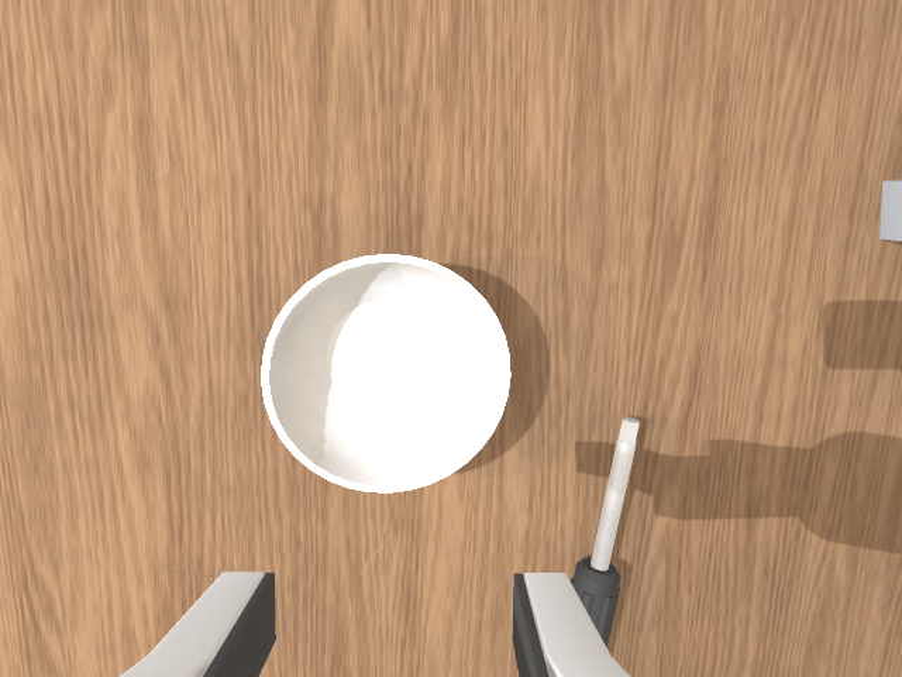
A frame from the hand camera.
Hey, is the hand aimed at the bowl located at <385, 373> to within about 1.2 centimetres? No
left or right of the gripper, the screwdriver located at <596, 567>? Right
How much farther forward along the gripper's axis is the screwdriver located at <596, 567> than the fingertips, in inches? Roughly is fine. 7 inches
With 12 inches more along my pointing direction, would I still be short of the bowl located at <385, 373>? No
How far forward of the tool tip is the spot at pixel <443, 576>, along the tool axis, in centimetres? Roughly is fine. 19 centimetres
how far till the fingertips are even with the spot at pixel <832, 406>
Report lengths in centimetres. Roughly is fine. 21 centimetres
